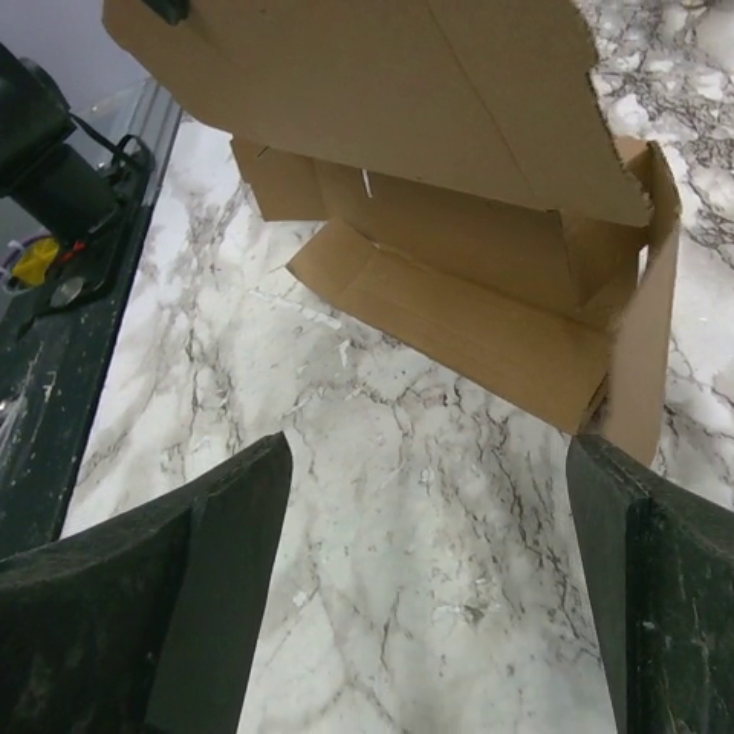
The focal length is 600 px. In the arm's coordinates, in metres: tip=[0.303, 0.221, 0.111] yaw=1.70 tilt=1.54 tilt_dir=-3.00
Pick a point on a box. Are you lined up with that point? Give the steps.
Box: at (427, 126)
Spot straight below the gripper: (523, 573)
Offset right in the picture ≈ 0.012 m (as if seen from straight overhead; perspective puts the point's pixel left of the landing spot)
Offset up in the picture ≈ 0.080 m
Picture right, in the arm's axes = (cos(yaw), sin(yaw)) = (cos(1.70), sin(1.70)) = (-0.129, 0.992)
Picture up, in the arm's axes = (-sin(yaw), cos(yaw)) = (-0.992, -0.129)
Move = offset right × picture right + offset up × picture up = 0.012 × (-0.129, 0.992) + 0.080 × (-0.992, -0.129) = (-0.081, 0.002) m
Target = tip + move = (0.303, 0.221) + (-0.081, 0.002) = (0.222, 0.223) m
Distance to move = √((-0.081)² + 0.002²) = 0.081 m
Lined up (within 0.02 m)? 0.081 ≥ 0.02, so no
